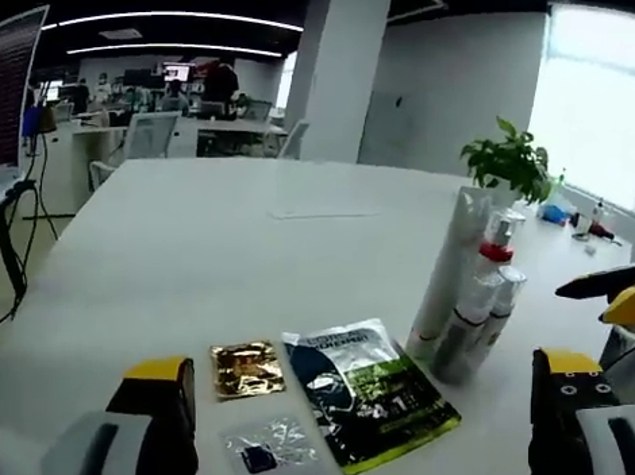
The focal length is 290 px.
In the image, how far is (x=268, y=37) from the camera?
15.592 feet

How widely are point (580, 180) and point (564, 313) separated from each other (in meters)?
2.172

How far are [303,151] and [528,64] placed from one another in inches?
99.71

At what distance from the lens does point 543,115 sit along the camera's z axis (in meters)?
1.769

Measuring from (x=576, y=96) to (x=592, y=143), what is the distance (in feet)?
1.475

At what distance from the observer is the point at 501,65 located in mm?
2011

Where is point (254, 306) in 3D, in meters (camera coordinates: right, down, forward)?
(-0.076, 0.082, 0.329)

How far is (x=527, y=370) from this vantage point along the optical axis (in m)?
0.244

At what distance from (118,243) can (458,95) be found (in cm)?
321.4

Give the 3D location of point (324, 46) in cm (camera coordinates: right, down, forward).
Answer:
(0.6, -197.7, 250.1)

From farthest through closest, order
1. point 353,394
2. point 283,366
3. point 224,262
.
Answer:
1. point 224,262
2. point 283,366
3. point 353,394

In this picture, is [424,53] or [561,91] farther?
[424,53]

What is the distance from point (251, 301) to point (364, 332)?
0.452 feet

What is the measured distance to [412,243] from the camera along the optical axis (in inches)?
21.86

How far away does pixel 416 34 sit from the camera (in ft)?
9.589

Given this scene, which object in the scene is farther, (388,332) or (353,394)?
(388,332)

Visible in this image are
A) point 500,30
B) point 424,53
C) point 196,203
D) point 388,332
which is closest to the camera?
point 388,332

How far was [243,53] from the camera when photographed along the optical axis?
4.764 metres

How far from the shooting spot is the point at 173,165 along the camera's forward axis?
887mm

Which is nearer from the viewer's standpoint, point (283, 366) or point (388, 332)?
point (283, 366)

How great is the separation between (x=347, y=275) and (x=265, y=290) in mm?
126

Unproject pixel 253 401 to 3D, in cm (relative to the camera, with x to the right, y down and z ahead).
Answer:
(-6.0, 14.0, 21.3)

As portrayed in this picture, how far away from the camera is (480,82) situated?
2.271 m
